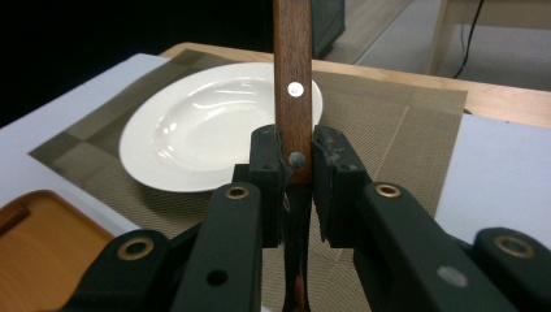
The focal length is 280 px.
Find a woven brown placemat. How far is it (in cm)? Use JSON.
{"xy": [397, 120], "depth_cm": 30.1}
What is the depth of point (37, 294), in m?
0.215
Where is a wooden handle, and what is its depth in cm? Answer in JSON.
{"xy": [290, 51], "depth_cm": 9.8}
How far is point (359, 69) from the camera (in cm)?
42.2
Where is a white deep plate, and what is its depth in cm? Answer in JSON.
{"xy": [185, 144], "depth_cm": 31.1}
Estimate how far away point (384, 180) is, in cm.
24.6
